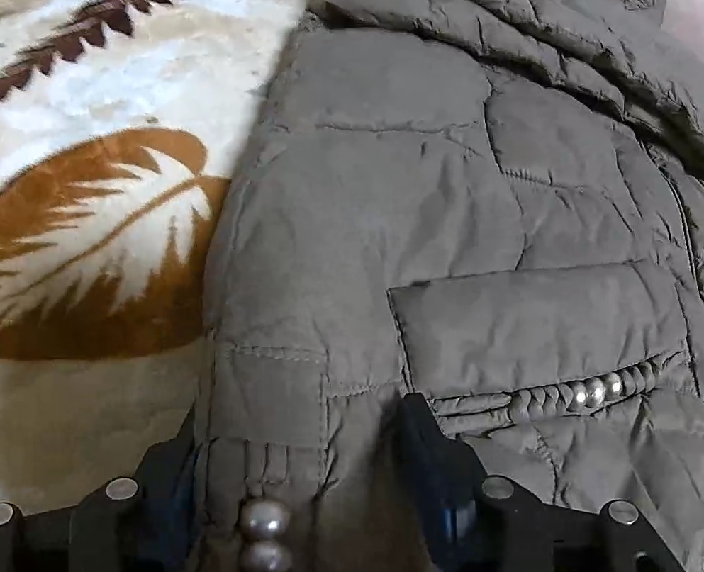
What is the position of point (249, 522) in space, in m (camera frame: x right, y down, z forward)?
(-0.021, 0.050, 0.080)

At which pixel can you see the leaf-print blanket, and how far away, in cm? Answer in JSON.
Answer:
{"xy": [18, 158], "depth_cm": 15.1}

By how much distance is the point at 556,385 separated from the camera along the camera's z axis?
132 millimetres

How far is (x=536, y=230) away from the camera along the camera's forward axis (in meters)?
0.164

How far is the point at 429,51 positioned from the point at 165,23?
158mm

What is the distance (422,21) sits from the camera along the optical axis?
0.199 meters

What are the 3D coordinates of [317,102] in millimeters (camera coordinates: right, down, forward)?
(-13, -75, 166)

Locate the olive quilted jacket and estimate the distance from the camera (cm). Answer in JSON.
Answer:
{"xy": [529, 214], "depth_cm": 16.7}

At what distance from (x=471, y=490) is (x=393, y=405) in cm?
3.7

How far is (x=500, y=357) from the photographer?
0.427 feet

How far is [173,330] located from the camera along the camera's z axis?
143 millimetres

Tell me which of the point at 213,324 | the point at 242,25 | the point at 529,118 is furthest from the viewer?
the point at 242,25

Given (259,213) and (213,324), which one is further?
(259,213)

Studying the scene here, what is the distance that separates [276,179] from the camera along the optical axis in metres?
0.140

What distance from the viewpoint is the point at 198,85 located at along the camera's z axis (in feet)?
0.655

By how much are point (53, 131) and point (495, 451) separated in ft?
0.748

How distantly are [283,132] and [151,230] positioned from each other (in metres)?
0.064

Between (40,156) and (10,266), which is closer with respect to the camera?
(10,266)

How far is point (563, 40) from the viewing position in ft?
0.690
